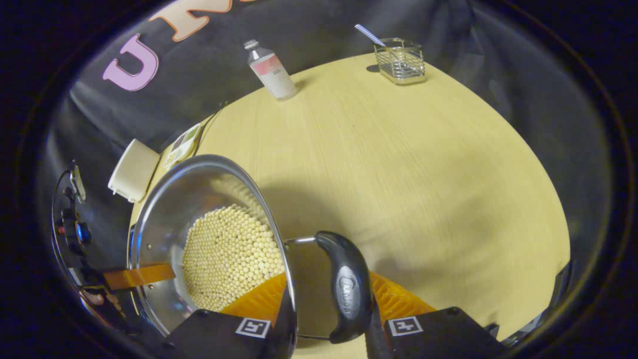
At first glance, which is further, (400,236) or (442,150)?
(442,150)

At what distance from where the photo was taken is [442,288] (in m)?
0.13

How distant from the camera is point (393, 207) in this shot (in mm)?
203

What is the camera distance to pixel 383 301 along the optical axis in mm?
84

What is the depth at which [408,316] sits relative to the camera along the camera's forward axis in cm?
6.4

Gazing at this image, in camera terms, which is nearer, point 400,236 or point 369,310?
point 369,310

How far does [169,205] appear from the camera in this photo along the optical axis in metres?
0.21

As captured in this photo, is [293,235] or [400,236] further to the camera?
[293,235]

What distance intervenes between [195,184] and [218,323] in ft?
0.66

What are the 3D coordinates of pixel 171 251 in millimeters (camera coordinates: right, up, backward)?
(-230, -118, -206)

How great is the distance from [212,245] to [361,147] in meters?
0.26

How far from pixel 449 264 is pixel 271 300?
0.18 metres

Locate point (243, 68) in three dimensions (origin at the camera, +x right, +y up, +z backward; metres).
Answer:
(-0.237, 0.400, -0.468)

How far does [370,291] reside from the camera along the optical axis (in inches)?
3.51

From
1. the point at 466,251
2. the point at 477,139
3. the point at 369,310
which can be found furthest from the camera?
the point at 477,139

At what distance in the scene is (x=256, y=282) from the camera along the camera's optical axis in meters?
0.17

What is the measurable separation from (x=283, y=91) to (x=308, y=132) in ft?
0.56

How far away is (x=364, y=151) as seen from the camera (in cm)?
26.0

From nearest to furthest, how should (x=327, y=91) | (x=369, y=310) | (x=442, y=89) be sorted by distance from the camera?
1. (x=369, y=310)
2. (x=442, y=89)
3. (x=327, y=91)

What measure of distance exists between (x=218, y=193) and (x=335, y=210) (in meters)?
0.15

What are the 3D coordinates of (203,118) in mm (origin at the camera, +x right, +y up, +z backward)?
(-434, 270, -588)

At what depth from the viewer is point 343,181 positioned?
0.24 metres

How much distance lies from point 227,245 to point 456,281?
0.27 m
